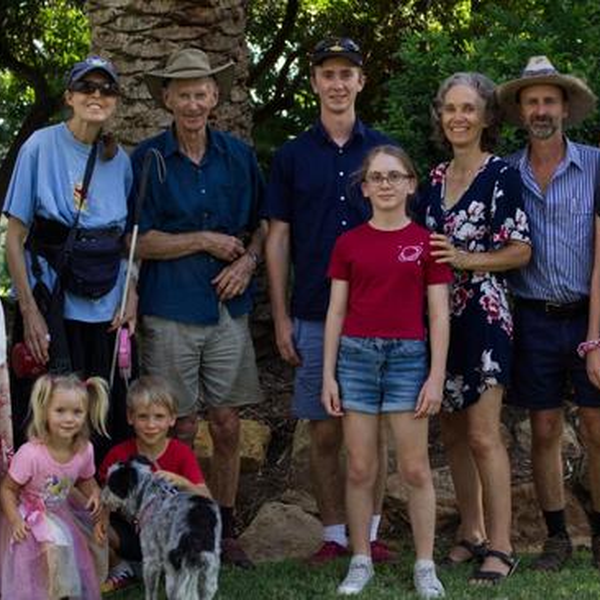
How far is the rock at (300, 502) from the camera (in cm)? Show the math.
Edges: (280, 496), (319, 512)
True size: about 23.0 cm
Size in the image = sqrt((319 - 280)^2 + (512 - 496)^2) = 42 px
Focal length: about 1260 px
Distance = focal length * true size / size in the image = 1260 * 23.0 / 42 = 690.0 cm
